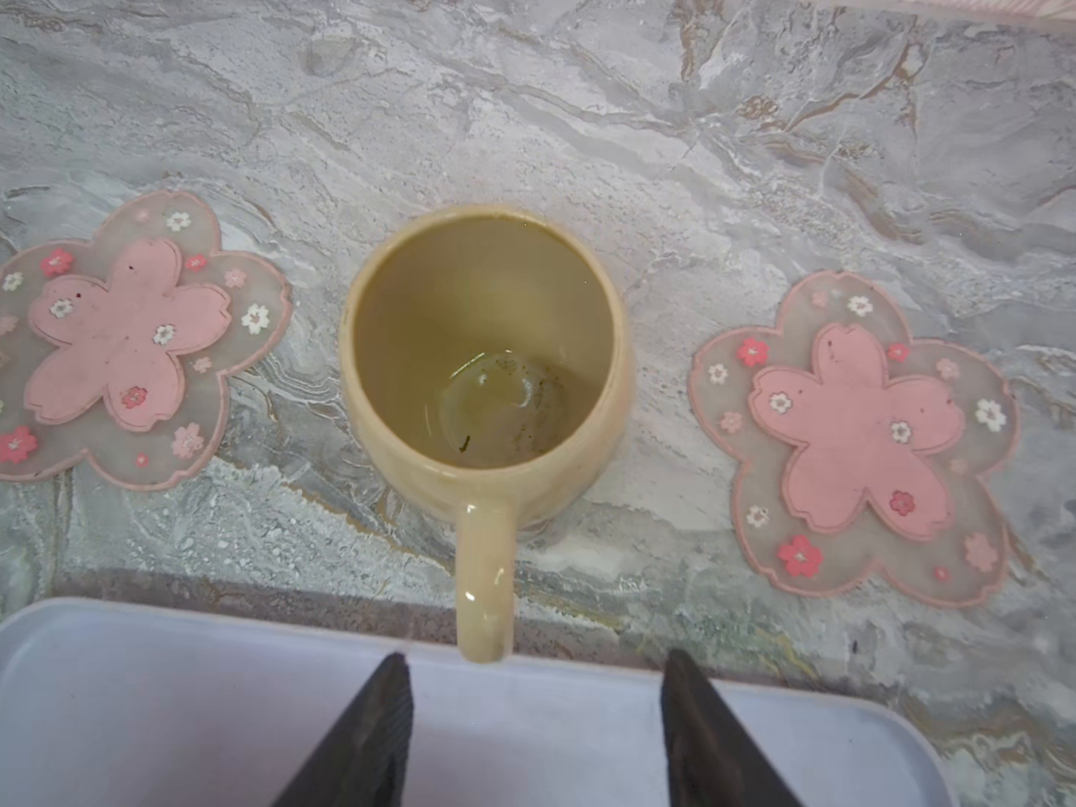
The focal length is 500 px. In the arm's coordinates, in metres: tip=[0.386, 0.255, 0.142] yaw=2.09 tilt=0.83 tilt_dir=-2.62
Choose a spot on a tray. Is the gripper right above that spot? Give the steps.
Tray: at (47, 730)
Spot straight below the gripper: (531, 641)
Error right in the image ≈ -0.191 m
Error up in the image ≈ -0.032 m
Image right, in the arm's axes = (cos(yaw), sin(yaw)) = (cos(2.09), sin(2.09)) = (-0.496, 0.868)
Image up, in the arm's axes = (-sin(yaw), cos(yaw)) = (-0.868, -0.496)
Move = error right · image right + error up · image up = -0.191 · (-0.496, 0.868) + (-0.032) · (-0.868, -0.496) = (0.123, -0.150) m
Goal = tip + move = (0.386, 0.255) + (0.123, -0.150) = (0.509, 0.105) m
Distance to move = √(0.123² + (-0.150)²) = 0.194 m
Lined up (within 0.02 m)? 0.194 ≥ 0.02, so no
